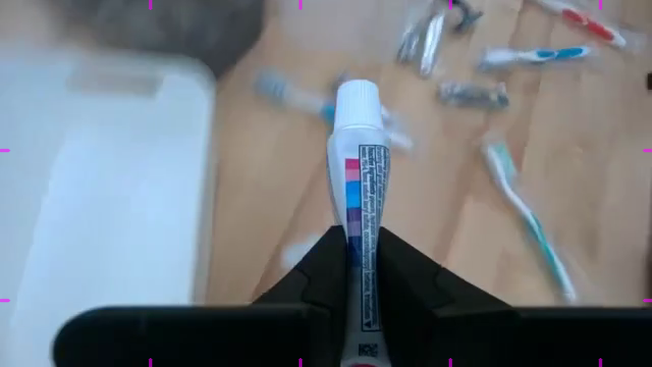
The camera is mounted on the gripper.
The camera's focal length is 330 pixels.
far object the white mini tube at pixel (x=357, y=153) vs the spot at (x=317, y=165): The spot at (x=317, y=165).
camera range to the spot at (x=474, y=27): 37.4 centimeters.
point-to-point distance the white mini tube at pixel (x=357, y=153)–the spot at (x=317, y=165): 17.1 centimeters.
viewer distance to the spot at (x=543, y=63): 37.6 centimeters.
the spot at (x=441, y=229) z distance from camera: 28.5 centimeters.
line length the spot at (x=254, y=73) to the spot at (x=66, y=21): 16.7 centimeters.
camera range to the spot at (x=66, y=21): 28.6 centimeters.
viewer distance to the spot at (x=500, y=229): 29.5 centimeters.
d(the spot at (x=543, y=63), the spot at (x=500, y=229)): 21.8 centimeters.
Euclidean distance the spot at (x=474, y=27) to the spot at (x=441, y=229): 24.7 centimeters.
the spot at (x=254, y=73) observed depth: 30.3 centimeters.
